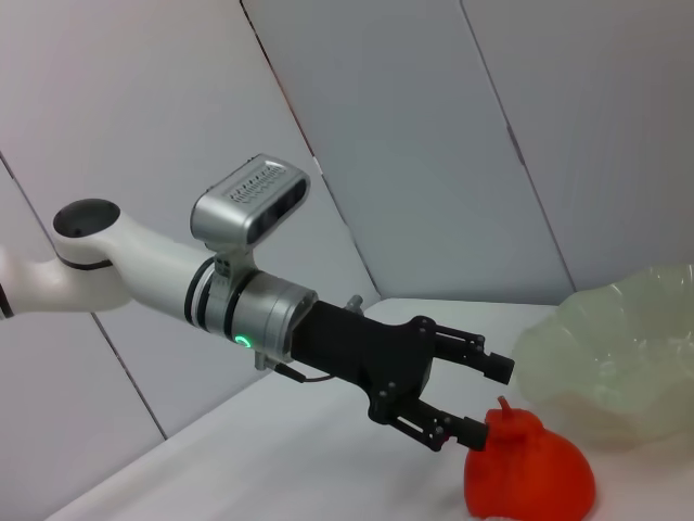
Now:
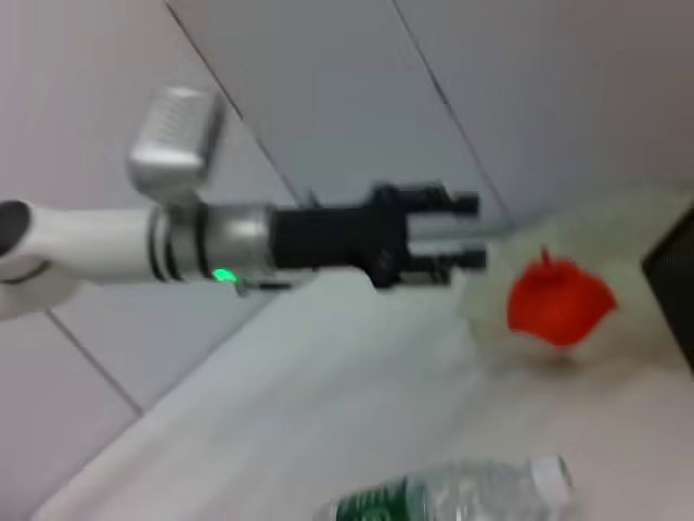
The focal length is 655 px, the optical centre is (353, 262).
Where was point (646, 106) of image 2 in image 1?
out of view
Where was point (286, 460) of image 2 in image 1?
[305, 500]
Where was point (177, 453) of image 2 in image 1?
[194, 479]
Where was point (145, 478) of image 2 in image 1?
[159, 500]
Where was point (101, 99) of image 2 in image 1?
[180, 121]
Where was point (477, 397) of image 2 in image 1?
hidden
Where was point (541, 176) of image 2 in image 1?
[611, 240]
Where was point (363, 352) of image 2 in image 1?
hidden
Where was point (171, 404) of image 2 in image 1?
[198, 430]
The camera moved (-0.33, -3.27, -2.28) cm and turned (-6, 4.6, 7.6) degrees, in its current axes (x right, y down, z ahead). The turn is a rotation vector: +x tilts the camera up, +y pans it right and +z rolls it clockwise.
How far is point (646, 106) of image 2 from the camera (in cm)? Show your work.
In image 1: out of view, so can't triangulate
Estimated depth ≈ 58.8 cm
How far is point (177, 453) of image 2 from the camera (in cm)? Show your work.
In image 1: (194, 479)
Lens distortion: small
With the camera's turn undone = (194, 479) rotated by (6, -4.6, -7.6) degrees = (169, 431)
Parallax in y = 431 - 453 = -22 px
Pixels from centre = 431 - 262 = 169 px
Depth = (focal length · move down - pixels from centre · move ahead) / parallax = (655 · (-3.27) - 169 · (-2.28)) / (-22) = (-2141.85 - (-385.32)) / (-22) = -1756.53 / (-22) = 79.8 cm
